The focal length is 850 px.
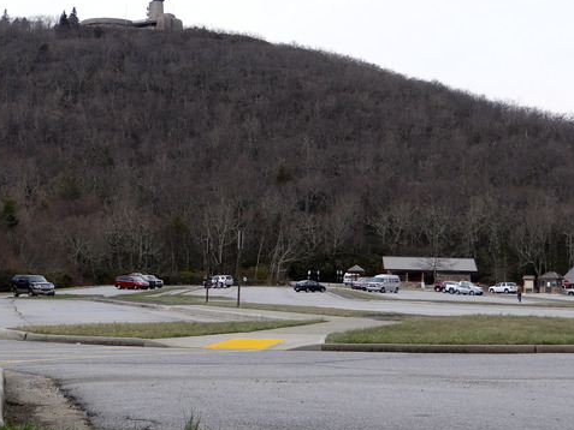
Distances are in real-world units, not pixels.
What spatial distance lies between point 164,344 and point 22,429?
11.2 meters

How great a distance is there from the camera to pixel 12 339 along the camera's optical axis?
20.6 m

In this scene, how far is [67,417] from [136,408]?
78 centimetres

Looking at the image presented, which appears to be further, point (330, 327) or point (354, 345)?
point (330, 327)

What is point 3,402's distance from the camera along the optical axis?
984 centimetres

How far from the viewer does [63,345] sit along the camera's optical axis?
18.9m

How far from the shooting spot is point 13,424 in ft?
28.4

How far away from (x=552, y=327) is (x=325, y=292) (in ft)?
179

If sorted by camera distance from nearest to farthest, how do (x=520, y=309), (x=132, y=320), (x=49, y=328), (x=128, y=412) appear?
(x=128, y=412)
(x=49, y=328)
(x=132, y=320)
(x=520, y=309)

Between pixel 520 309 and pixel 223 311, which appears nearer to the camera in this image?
pixel 223 311

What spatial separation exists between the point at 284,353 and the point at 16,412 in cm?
779

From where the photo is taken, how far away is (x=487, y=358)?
16.2m

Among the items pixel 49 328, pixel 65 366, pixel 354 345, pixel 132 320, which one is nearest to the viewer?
pixel 65 366

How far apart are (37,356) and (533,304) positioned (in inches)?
1792

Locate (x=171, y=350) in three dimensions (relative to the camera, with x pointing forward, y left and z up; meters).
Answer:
(17.51, 2.39, -2.80)

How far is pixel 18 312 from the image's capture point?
33.8 metres

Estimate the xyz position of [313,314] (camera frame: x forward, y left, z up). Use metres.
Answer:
(31.16, -0.97, -3.66)

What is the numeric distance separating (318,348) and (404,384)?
6002mm

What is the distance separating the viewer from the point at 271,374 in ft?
43.4

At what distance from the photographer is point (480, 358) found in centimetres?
1614

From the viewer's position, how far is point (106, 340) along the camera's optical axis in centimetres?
1902

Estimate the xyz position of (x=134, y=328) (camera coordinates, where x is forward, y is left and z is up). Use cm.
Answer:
(2124, 383, -286)

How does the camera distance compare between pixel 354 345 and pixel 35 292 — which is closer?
pixel 354 345
